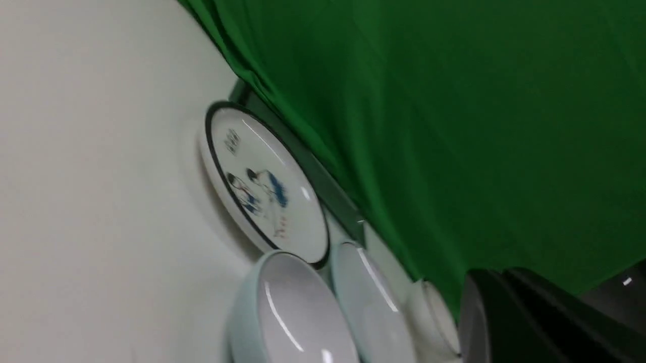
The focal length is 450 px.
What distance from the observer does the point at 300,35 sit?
603 millimetres

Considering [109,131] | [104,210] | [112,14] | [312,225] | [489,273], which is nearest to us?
[489,273]

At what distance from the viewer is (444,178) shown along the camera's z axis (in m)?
0.725

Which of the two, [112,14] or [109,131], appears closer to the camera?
[109,131]

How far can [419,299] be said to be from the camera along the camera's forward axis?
0.621m

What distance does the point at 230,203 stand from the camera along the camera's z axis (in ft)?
1.152

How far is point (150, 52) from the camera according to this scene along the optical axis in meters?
0.434

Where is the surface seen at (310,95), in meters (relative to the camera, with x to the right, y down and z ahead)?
(-0.020, -0.131, 0.646)

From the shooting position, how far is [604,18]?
1.979ft

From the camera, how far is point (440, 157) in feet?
2.311

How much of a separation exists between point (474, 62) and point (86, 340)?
57.7 cm

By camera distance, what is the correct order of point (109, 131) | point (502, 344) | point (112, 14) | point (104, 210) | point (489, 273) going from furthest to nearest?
point (112, 14) → point (109, 131) → point (104, 210) → point (489, 273) → point (502, 344)

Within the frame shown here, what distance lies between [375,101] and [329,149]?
99 mm

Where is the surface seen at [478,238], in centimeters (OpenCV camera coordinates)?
(26.7, 8.8, 79.0)

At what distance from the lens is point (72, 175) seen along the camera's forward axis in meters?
0.264

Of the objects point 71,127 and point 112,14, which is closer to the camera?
point 71,127

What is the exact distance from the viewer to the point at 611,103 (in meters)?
0.665

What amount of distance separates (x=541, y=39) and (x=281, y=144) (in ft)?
1.263

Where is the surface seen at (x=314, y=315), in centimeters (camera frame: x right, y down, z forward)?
(-0.8, 10.4, 36.9)

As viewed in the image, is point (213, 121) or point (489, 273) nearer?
point (489, 273)

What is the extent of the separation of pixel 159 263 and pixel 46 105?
0.389ft

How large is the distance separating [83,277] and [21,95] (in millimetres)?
119

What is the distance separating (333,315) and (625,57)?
56.1 cm
